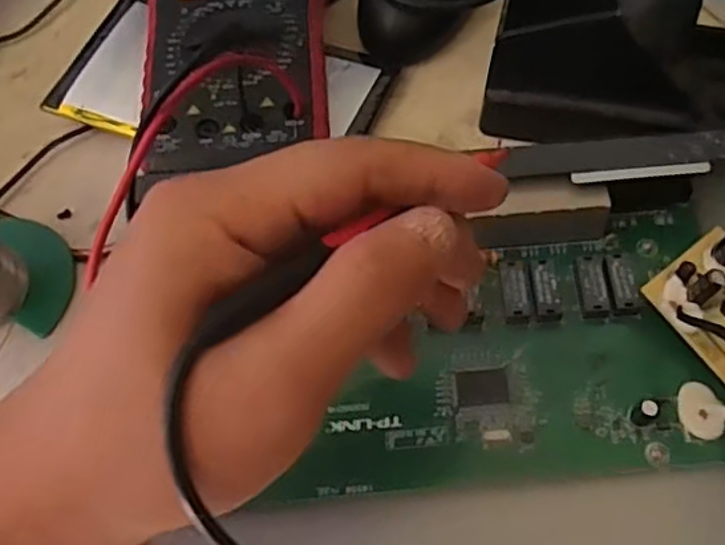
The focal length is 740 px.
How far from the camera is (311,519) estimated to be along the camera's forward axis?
0.280 m

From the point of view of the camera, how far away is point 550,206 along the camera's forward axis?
0.289 meters

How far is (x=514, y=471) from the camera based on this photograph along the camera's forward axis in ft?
0.900

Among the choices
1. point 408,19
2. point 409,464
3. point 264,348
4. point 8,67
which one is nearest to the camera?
point 264,348

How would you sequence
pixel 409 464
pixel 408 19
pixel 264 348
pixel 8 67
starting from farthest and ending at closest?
1. pixel 8 67
2. pixel 408 19
3. pixel 409 464
4. pixel 264 348

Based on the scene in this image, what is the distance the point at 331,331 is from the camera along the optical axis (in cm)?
16.5

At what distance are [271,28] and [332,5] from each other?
0.224ft

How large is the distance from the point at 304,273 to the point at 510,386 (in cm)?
13.8

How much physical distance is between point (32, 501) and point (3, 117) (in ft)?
0.907

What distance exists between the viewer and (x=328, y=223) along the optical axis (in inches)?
6.99

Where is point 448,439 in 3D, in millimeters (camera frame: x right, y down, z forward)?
(32, 62, 276)

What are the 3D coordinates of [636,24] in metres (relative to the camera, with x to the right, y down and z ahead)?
(0.112, -0.101, 0.288)

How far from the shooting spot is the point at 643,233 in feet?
1.002

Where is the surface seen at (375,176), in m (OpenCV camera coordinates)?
(0.003, -0.023, 0.179)

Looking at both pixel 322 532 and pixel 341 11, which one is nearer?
pixel 322 532

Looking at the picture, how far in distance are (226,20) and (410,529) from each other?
23.6 centimetres

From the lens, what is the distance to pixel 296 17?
341 mm

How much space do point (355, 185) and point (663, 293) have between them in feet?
0.512

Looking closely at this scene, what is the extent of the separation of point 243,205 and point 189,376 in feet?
0.128

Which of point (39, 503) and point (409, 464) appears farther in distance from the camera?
point (409, 464)

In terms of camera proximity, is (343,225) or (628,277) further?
(628,277)

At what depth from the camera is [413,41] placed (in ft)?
1.207

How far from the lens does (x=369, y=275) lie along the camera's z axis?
168 millimetres
